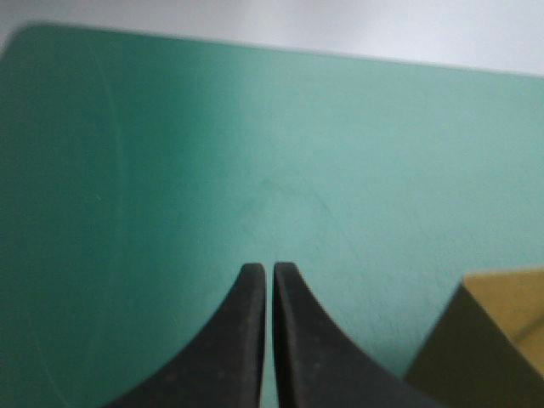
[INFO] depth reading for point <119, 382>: 0.345 m.
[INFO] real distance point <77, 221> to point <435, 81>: 0.459 m.
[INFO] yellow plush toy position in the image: Not in view.
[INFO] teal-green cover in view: Yes.
